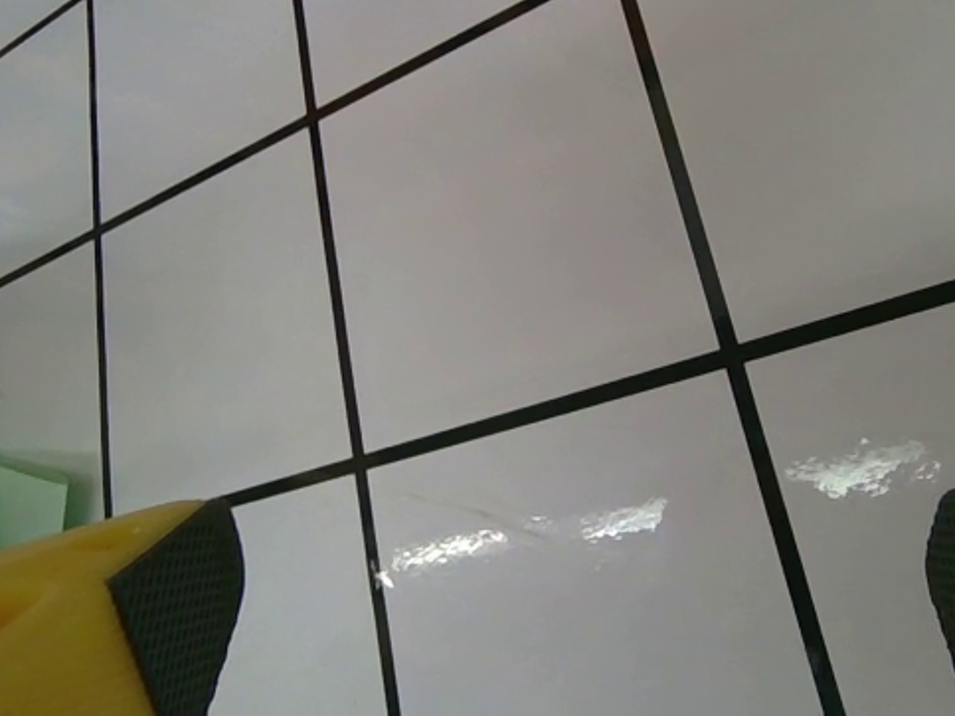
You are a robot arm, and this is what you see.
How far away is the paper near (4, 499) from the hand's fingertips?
260mm

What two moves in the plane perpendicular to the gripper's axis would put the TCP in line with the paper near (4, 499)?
193mm to the left / 120mm down

